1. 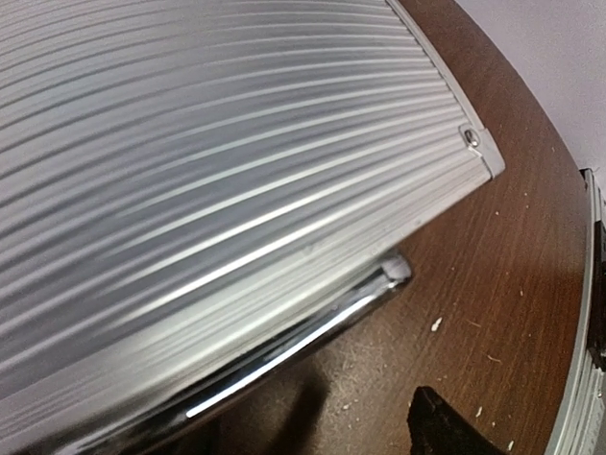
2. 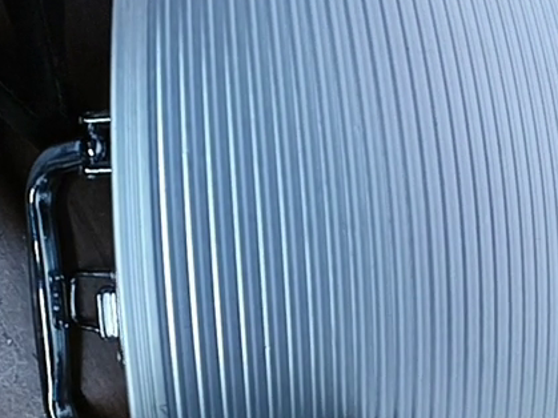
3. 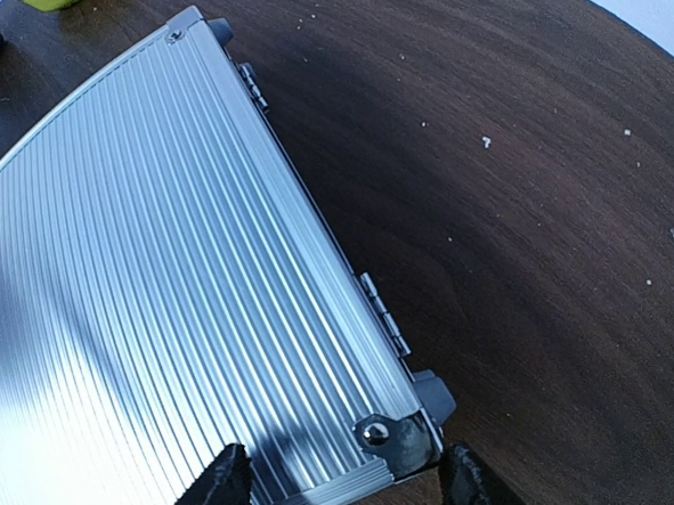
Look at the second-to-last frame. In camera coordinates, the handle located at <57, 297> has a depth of 14 cm.
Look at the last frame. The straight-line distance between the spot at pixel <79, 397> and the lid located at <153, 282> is 5 cm.
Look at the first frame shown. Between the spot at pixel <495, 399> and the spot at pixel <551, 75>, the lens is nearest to the spot at pixel <495, 399>.
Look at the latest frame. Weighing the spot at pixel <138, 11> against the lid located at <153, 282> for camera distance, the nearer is the lid located at <153, 282>.
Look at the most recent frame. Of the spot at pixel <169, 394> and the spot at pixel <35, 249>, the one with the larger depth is the spot at pixel <35, 249>.
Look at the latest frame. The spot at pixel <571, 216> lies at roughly 16 cm from the camera.
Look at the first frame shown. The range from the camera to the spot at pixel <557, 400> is 18 cm.
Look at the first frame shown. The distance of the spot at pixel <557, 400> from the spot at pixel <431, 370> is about 17 cm.
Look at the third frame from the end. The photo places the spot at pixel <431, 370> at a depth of 14 cm.
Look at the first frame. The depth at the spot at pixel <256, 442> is 10 cm.
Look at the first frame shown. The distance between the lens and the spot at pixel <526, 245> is 20 cm.
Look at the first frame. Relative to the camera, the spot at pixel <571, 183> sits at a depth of 30 cm.
